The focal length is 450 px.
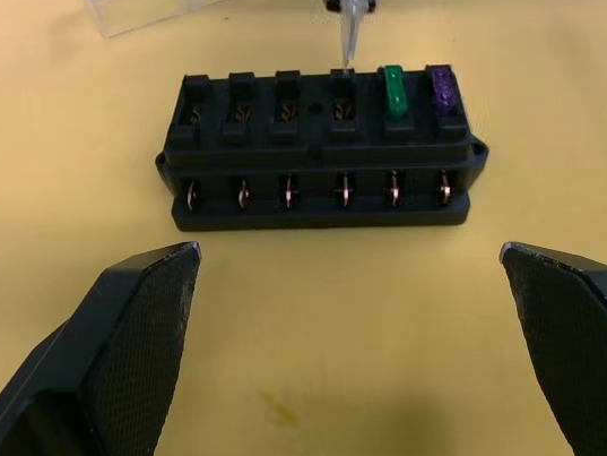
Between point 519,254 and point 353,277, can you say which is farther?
point 353,277

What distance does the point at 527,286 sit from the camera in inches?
3.55

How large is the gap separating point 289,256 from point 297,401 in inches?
1.80

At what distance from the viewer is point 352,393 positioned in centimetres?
11.5

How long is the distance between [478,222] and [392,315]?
0.04 metres

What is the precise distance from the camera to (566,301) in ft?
0.25

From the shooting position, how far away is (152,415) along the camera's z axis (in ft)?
0.24

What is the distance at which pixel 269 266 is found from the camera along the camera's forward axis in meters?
0.14

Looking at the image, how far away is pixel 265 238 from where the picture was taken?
0.15 metres

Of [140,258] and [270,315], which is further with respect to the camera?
[270,315]

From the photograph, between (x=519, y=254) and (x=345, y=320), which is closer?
(x=519, y=254)

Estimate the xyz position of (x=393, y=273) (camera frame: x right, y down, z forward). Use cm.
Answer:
(2.8, 1.4, 13.6)

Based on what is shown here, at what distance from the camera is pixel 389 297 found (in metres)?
0.13

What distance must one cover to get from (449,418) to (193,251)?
7.2 centimetres

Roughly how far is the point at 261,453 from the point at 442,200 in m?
0.08

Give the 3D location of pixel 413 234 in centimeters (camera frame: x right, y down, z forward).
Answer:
(3.5, 0.2, 14.3)

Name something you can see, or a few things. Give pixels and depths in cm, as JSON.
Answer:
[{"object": "fuse box", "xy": [321, 154], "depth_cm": 12.7}]

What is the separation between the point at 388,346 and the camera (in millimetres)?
120
